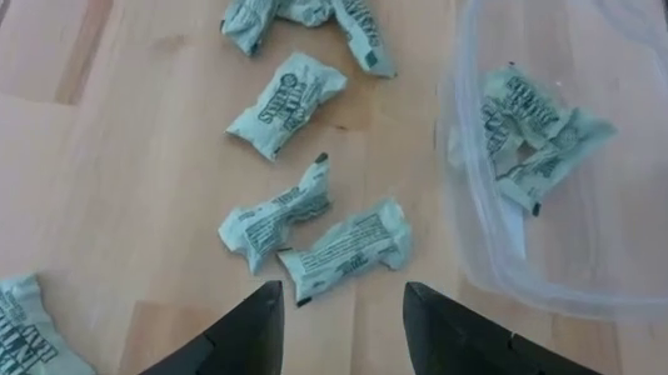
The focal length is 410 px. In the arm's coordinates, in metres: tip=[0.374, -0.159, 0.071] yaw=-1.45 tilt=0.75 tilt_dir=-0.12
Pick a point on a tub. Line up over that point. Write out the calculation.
Tub: pixel (464, 244)
Going straight down, the gripper lands at: (304, 328)
Error right in the picture ≈ 0.073 m
Error up in the picture ≈ 0.038 m
Picture right, in the arm's axes = (cos(yaw), sin(yaw)) = (cos(-1.45), sin(-1.45)) = (0.121, -0.993)
Picture up, in the arm's axes = (-sin(yaw), cos(yaw)) = (0.993, 0.121)
Move = error right × picture right + error up × picture up = 0.073 × (0.121, -0.993) + 0.038 × (0.993, 0.121) = (0.047, -0.068) m
Goal = tip + move = (0.374, -0.159) + (0.047, -0.068) = (0.421, -0.227) m
Length of the move = √(0.047² + (-0.068)²) = 0.083 m
Already lined up (within 0.02 m)? 0.083 ≥ 0.02, so no
